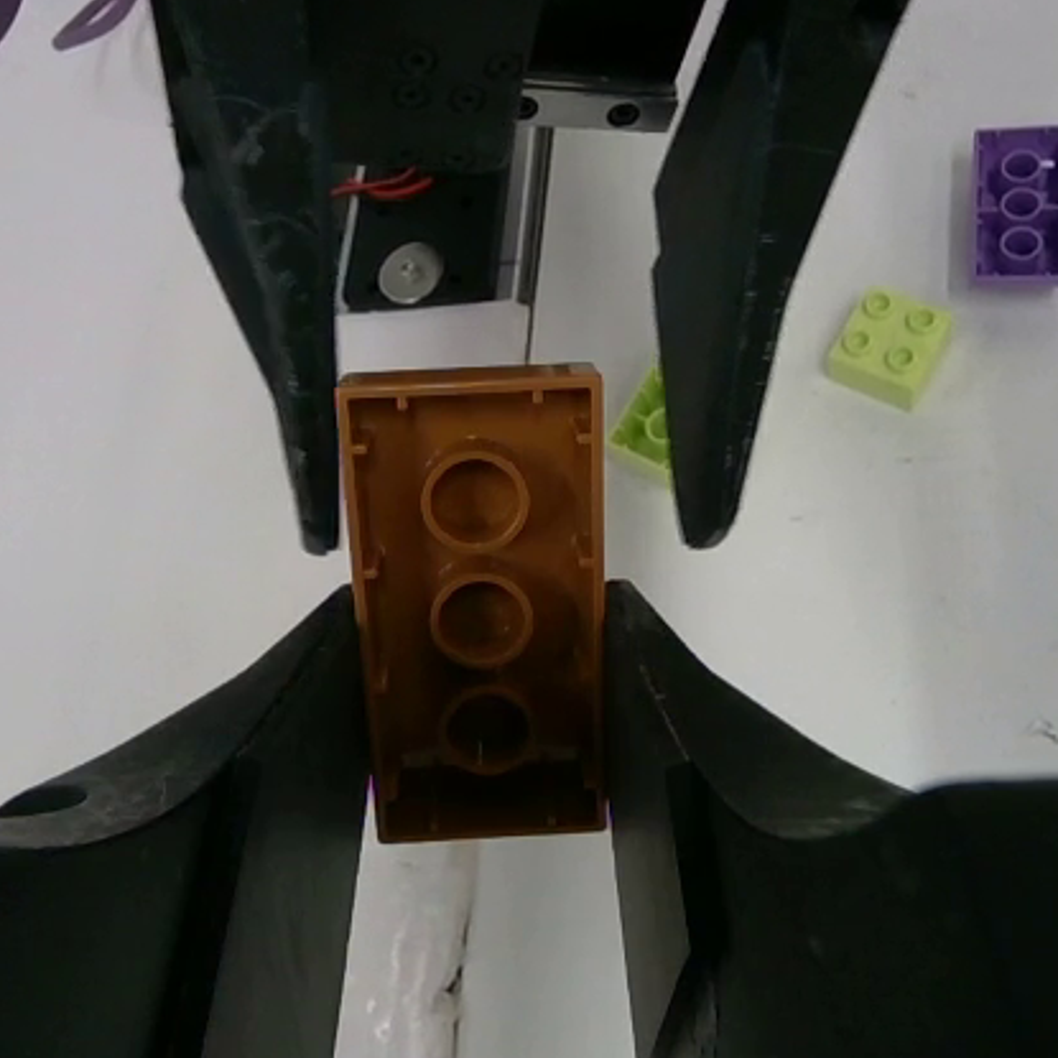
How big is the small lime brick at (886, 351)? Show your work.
Physical span ≈ 3.6 cm
Endpoints: (868, 393), (910, 300)
Apparent span = sqrt((910 - 868)^2 + (393 - 300)^2) = 102 px
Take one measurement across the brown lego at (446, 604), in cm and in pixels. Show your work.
Physical span ≈ 3.1 cm
Endpoints: (359, 608), (603, 597)
Apparent span = sqrt((603 - 359)^2 + (608 - 597)^2) = 244 px
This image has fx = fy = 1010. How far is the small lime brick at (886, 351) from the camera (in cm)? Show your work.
Depth = focal length * physical span / apparent span = 1010 * 3.6 / 102 = 35.6 cm
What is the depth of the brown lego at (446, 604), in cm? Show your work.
Depth = focal length * physical span / apparent span = 1010 * 3.1 / 244 = 12.8 cm
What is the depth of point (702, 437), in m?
0.157
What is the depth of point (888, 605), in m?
0.335
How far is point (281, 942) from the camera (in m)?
0.086
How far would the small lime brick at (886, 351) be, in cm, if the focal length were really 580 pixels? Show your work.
Depth = focal length * physical span / apparent span = 580 * 3.6 / 102 = 20.5 cm
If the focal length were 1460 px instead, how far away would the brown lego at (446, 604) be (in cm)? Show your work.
Depth = focal length * physical span / apparent span = 1460 * 3.1 / 244 = 18.5 cm
